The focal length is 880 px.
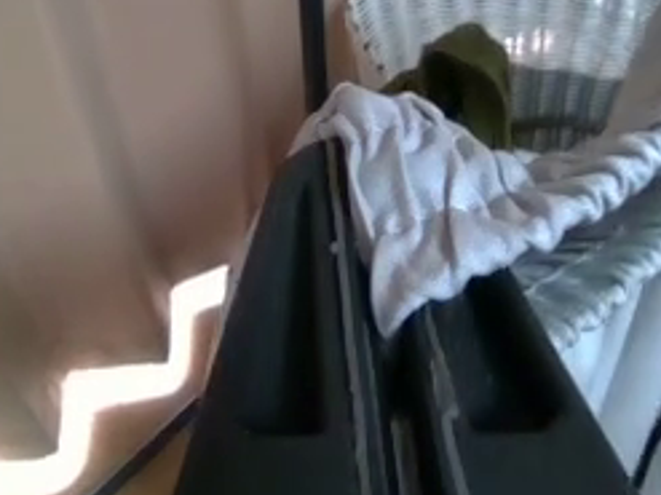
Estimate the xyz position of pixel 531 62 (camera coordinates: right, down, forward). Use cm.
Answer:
(24.5, -22.9, 107.5)

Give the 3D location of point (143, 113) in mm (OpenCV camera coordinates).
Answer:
(-202, -145, 926)

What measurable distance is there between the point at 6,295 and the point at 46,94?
24.4 centimetres

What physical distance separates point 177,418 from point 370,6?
56.8 cm

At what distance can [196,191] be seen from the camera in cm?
106.1

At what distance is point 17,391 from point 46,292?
0.123 meters

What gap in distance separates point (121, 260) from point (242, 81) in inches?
9.78

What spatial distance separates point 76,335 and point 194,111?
302mm

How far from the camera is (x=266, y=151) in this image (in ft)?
3.658

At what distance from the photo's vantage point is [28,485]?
41.77 inches

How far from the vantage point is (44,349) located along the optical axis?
100.6 cm

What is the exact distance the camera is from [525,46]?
3.471ft

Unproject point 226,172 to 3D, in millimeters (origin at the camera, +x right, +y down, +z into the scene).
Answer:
(-130, -95, 1079)

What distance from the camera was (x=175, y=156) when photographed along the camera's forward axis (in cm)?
100.3

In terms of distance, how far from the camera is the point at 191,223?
108.3 centimetres

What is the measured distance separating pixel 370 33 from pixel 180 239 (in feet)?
1.122

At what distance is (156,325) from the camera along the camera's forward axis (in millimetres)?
1116

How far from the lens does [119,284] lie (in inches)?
40.25
